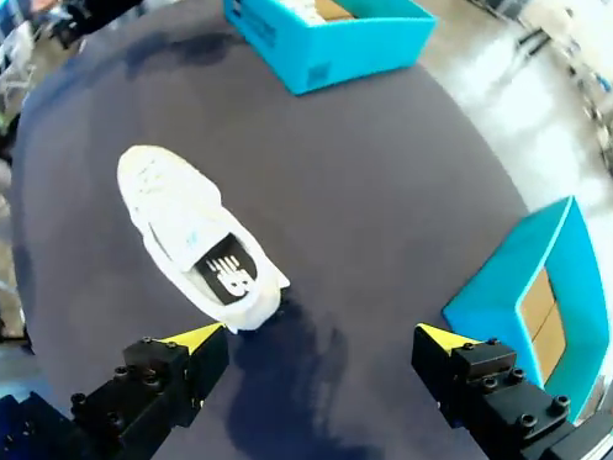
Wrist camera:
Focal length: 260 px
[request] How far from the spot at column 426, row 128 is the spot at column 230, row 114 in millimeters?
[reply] Roughly 343 mm.
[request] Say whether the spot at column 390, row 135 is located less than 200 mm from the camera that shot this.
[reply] No.
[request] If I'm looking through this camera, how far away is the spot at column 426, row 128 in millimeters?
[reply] Roughly 415 mm.
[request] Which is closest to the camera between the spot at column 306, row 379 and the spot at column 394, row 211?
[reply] The spot at column 306, row 379.
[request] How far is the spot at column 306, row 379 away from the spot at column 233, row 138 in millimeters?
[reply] Roughly 348 mm.
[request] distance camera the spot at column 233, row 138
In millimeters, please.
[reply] Roughly 361 mm.
